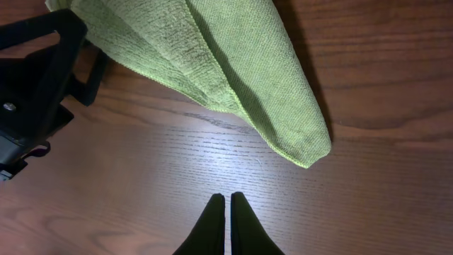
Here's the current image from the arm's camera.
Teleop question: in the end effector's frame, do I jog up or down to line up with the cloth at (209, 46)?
up

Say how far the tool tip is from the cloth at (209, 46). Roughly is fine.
roughly 14cm

